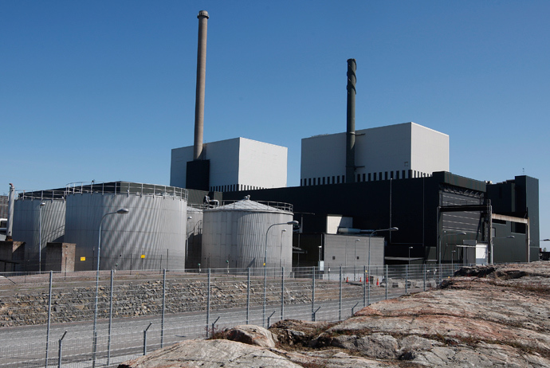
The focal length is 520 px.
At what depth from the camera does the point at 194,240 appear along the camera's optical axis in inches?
2394

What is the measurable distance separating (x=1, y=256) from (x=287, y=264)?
29.2 metres

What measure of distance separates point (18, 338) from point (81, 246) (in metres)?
29.0

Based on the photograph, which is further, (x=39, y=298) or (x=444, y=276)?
(x=444, y=276)

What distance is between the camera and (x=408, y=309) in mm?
14055

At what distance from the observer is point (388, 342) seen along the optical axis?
10852 mm

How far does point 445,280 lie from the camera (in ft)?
70.5

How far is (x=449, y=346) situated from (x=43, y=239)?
53524 millimetres

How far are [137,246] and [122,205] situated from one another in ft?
13.3

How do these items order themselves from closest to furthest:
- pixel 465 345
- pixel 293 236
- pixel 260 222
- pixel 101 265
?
pixel 465 345 < pixel 101 265 < pixel 260 222 < pixel 293 236

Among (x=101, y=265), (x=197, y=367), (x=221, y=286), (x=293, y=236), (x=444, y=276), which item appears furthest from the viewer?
(x=293, y=236)

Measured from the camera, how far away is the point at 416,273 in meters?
33.2

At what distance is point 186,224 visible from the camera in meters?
59.2

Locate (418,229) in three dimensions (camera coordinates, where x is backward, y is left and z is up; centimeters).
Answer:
(-7869, -2171, -680)

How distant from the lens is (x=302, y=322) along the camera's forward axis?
13.0m

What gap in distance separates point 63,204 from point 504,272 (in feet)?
158

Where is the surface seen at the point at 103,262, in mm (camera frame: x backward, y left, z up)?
(-47438, 15626, -7142)

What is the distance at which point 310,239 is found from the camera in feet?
216

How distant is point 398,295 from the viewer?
32.0 m

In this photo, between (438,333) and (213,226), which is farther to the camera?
(213,226)

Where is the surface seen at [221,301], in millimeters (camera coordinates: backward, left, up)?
(-28000, 2846, -6313)

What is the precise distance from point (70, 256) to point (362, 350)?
4130 centimetres

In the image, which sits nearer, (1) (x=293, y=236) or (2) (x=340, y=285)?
(2) (x=340, y=285)
